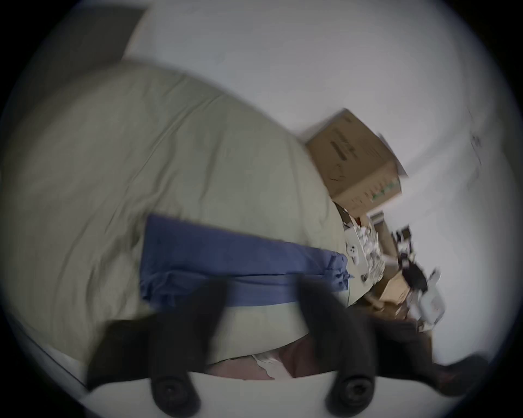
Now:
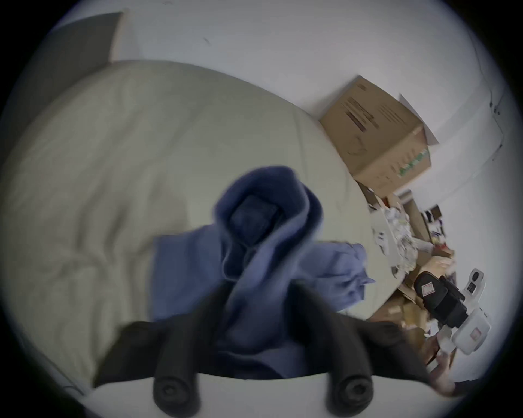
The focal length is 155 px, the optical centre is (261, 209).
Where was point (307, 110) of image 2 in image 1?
[296, 135]
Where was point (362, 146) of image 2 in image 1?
[341, 173]
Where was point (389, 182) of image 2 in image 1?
[362, 205]
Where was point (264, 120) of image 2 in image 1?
[268, 148]
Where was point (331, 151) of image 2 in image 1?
[315, 176]
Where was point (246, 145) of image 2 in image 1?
[260, 171]
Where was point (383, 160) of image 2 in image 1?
[358, 187]
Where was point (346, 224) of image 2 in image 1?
[326, 236]
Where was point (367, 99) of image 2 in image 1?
[351, 133]
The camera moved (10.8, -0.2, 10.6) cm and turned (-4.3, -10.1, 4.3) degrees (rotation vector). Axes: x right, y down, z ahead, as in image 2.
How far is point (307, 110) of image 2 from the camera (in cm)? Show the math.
Same point in image 1: (296, 135)
Lens distortion: too large to triangulate
Estimated depth ~ 93.1 cm
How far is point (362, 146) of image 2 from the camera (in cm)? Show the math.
Same point in image 1: (341, 173)
Lens distortion: too large to triangulate
Estimated depth ~ 66.8 cm
